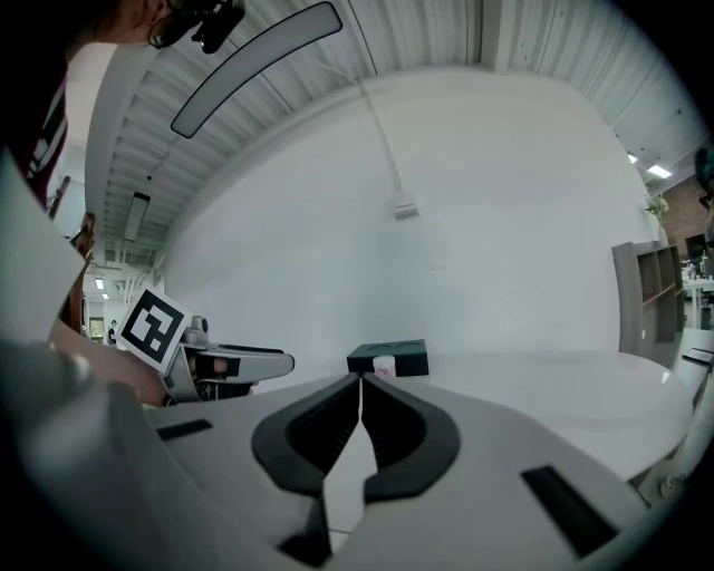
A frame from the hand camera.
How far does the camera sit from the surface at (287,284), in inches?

That's 30.4 in.

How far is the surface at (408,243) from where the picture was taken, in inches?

Close to 24.0 in.

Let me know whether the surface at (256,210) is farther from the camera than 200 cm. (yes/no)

no

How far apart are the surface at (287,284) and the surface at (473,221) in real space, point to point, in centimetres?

The distance is about 84.2 cm.

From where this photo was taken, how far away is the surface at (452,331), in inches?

21.3 in from the camera.

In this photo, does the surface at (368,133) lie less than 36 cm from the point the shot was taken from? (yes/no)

no

